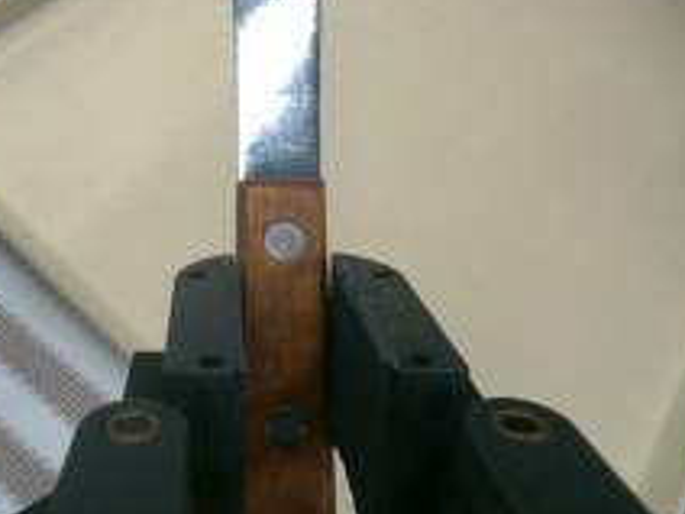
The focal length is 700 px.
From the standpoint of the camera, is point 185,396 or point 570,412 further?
point 570,412

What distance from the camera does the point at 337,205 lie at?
24.3 centimetres

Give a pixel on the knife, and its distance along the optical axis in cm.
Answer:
[282, 279], 9.6 cm

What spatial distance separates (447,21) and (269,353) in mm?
245

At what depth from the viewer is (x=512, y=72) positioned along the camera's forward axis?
314mm

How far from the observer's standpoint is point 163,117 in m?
0.221

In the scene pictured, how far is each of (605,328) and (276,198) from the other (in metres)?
0.216

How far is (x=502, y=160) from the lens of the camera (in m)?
0.291

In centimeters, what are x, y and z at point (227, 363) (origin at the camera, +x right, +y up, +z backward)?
(-1.2, -1.1, -7.4)

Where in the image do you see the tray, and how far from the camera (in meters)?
[544,121], 0.311 meters

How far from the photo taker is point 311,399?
3.74 inches

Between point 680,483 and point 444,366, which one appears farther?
point 680,483

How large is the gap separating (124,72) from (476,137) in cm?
14.0

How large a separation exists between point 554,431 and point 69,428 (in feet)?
0.462

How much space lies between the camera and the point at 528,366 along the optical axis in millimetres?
258

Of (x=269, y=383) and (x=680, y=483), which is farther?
(x=680, y=483)

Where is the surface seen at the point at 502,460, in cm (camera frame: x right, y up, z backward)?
(1.4, -1.9, -6.8)

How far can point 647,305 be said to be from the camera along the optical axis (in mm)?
298

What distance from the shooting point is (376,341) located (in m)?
0.081
